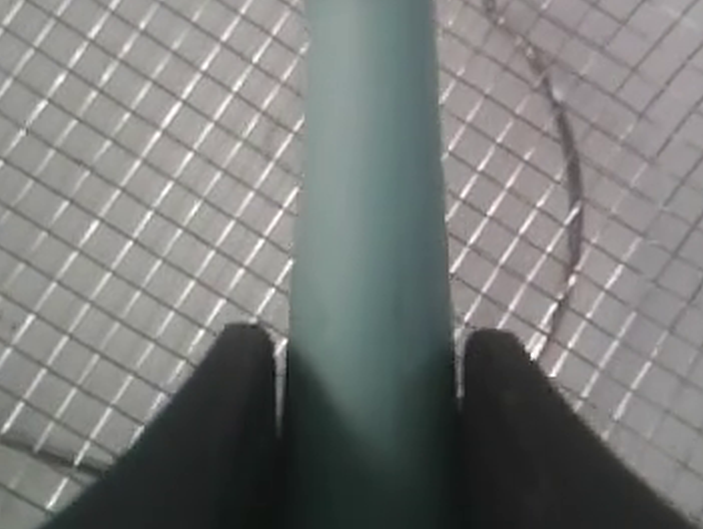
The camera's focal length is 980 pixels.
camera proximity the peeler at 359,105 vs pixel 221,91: The peeler at 359,105.
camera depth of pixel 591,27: 18.1 cm.
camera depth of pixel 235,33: 17.7 cm.
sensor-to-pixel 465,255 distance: 18.6 cm.
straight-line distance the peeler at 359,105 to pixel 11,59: 9.0 cm.
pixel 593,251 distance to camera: 18.8 cm.
